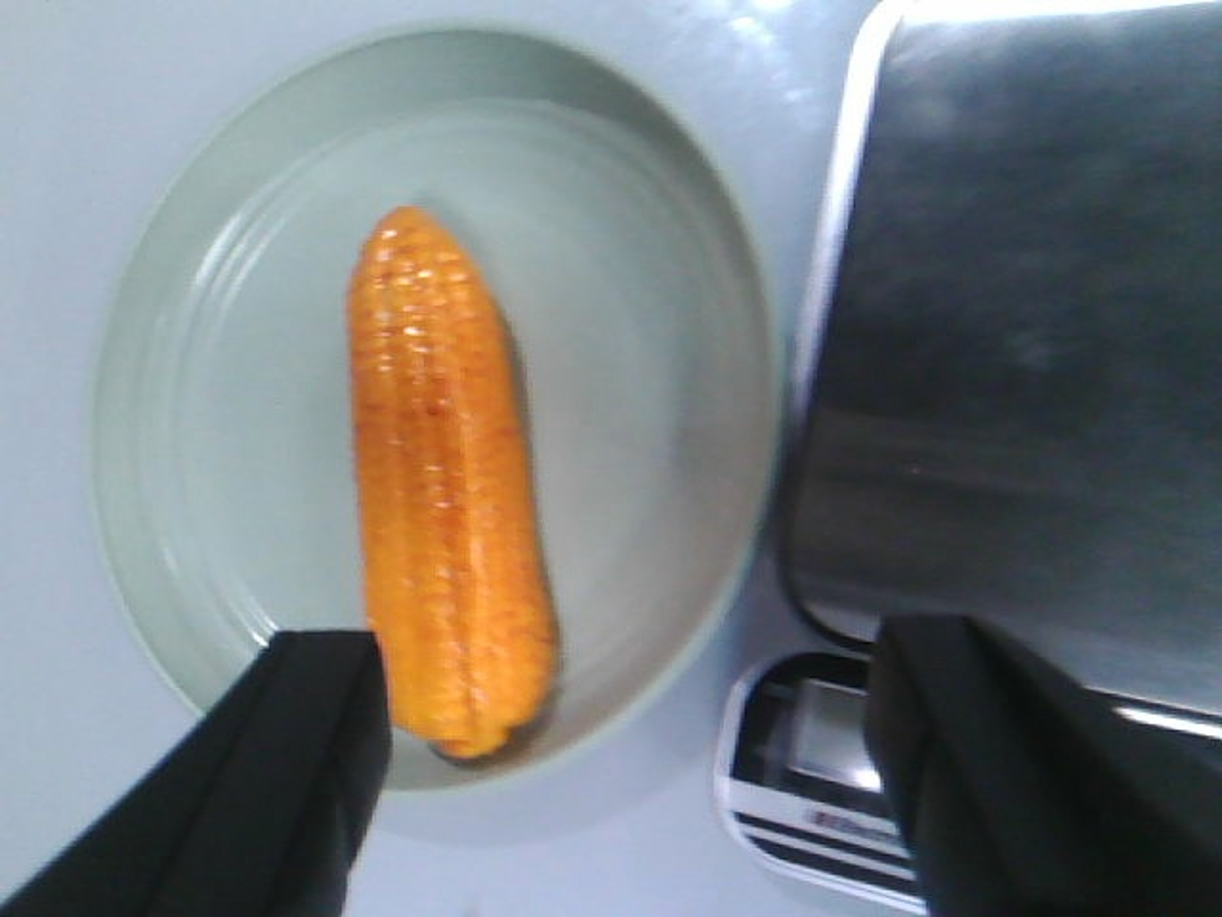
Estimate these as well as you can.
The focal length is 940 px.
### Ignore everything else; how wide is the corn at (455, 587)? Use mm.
About 41 mm across.

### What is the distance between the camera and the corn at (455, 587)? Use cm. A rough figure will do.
About 22 cm from the camera.

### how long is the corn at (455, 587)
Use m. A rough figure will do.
Maybe 0.13 m.

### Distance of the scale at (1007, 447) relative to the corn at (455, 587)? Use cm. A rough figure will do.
I get 12 cm.

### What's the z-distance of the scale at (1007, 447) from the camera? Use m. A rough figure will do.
The camera is 0.19 m from the scale at (1007, 447).

